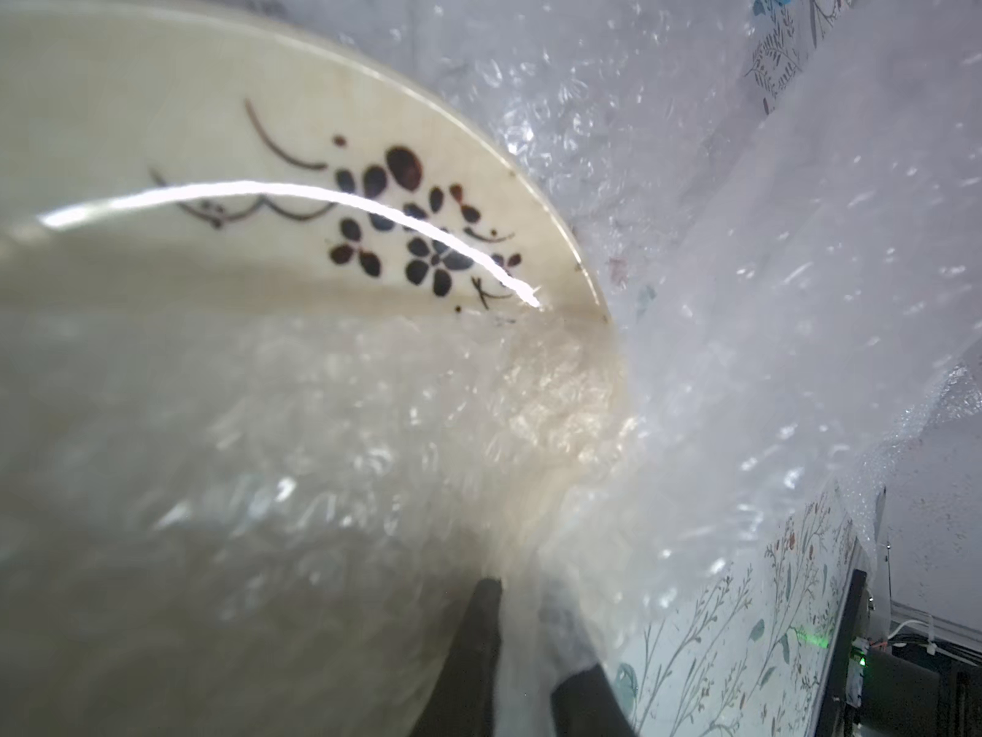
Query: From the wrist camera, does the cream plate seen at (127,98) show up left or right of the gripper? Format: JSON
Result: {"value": "left"}
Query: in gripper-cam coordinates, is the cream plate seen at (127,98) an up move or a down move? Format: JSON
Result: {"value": "up"}
